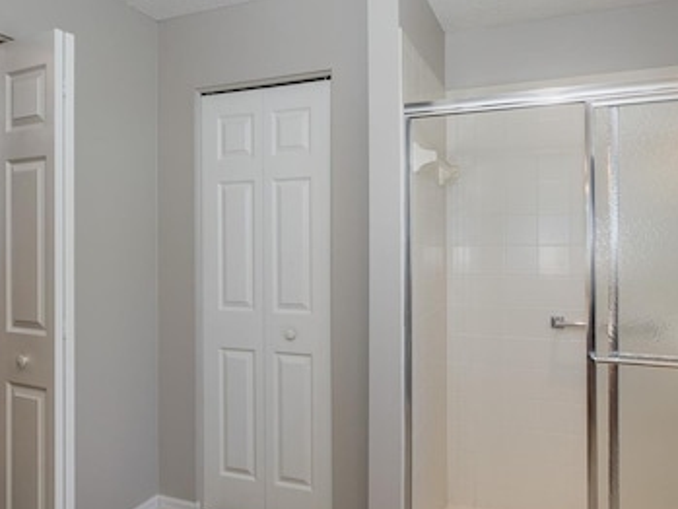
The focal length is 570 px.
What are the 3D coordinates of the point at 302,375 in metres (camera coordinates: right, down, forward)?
(-0.18, 0.58, 2.71)

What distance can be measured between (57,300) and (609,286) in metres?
1.94

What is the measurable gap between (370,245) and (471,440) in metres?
1.39

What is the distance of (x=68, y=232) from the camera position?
198 cm

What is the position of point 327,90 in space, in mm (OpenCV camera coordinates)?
(-59, -757, 2656)

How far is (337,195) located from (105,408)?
145cm

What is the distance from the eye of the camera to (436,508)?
279 cm

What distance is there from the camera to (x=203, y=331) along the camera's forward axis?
2870 millimetres

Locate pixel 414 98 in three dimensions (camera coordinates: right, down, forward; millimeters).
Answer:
(314, -659, 2446)

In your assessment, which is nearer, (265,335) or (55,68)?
(55,68)

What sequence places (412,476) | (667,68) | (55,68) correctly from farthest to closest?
(667,68) > (412,476) > (55,68)

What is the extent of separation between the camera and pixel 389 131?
2270 mm

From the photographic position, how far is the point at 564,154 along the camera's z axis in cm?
288

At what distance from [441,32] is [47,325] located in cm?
238

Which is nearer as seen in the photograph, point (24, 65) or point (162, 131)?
point (24, 65)

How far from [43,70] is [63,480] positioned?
1.44 m

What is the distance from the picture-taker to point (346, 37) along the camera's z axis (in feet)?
8.37

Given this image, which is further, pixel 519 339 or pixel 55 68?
pixel 519 339

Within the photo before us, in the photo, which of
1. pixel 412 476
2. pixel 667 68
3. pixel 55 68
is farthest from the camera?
pixel 667 68

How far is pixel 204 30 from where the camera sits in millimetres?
2827

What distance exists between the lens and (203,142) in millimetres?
2865

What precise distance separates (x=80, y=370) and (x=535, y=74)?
8.60 feet

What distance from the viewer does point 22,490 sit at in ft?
6.70
